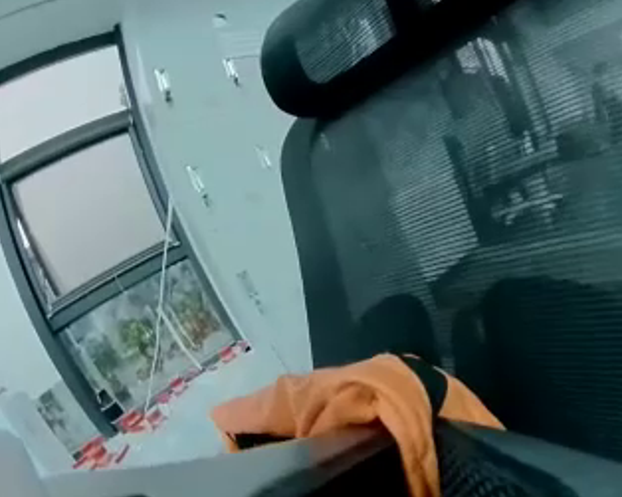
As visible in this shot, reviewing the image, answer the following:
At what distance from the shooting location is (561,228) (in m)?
0.14

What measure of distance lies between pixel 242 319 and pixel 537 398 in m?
1.28

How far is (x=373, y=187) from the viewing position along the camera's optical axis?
297 millimetres

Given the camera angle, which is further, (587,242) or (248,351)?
(248,351)

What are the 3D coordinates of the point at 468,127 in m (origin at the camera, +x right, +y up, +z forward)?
(0.113, 0.097, 0.202)

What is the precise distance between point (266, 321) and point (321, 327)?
0.91 m

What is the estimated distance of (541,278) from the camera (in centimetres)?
15.4

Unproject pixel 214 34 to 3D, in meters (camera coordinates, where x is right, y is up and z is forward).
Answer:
(-0.496, 0.945, 1.297)

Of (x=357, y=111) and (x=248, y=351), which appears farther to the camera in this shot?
(x=248, y=351)

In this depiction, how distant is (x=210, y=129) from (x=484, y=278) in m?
1.29

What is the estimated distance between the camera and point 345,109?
33.4 cm

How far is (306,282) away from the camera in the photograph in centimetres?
39.8

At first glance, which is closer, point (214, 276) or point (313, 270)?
point (313, 270)

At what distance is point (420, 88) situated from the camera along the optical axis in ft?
0.78

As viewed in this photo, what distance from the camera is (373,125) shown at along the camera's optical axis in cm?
29.4

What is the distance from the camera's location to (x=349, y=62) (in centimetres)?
29.6

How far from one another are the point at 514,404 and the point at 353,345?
0.18m

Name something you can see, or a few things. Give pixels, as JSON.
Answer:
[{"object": "bag", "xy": [359, 395]}]
